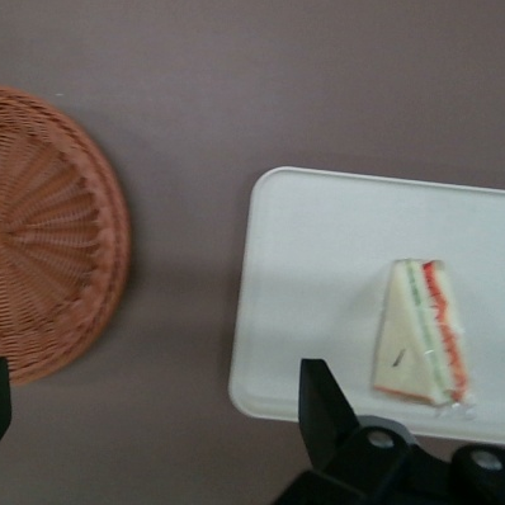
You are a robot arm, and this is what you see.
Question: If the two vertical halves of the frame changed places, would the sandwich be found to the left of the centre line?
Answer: yes

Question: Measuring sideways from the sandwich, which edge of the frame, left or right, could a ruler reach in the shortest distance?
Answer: right

